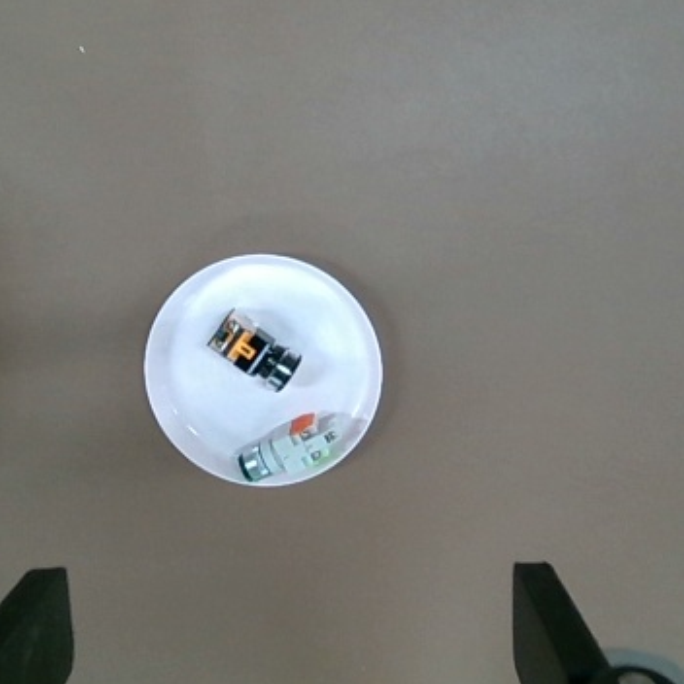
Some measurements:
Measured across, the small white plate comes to 18.5 cm.
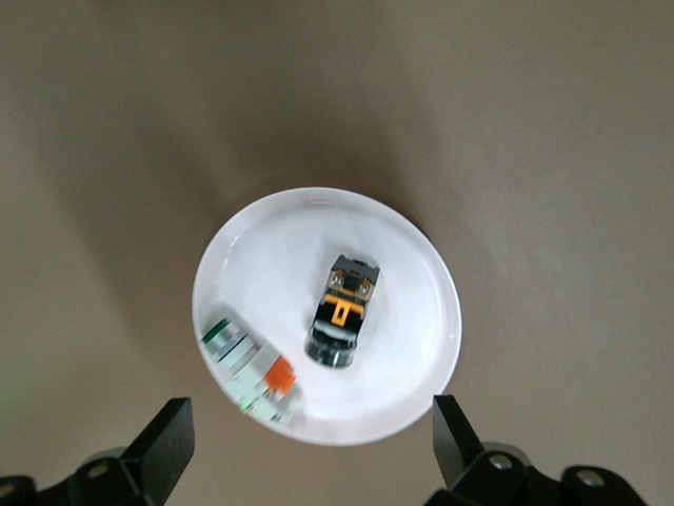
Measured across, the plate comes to 18.3 cm.
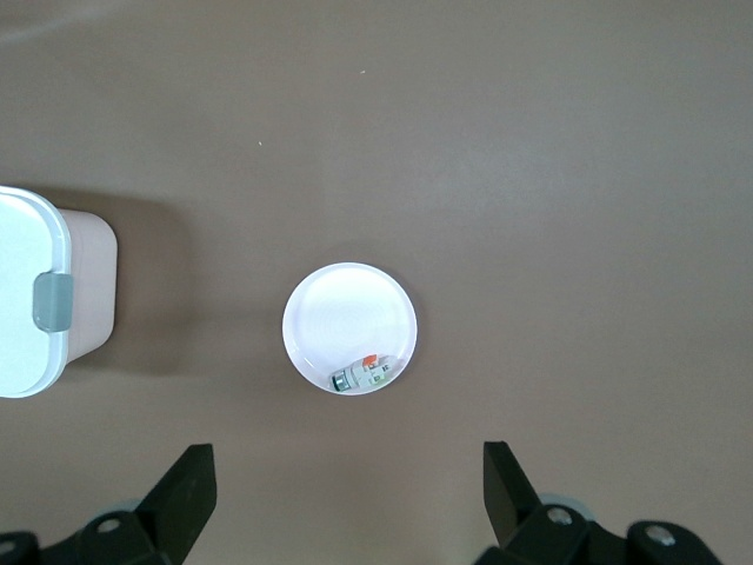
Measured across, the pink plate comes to 18.4 cm.
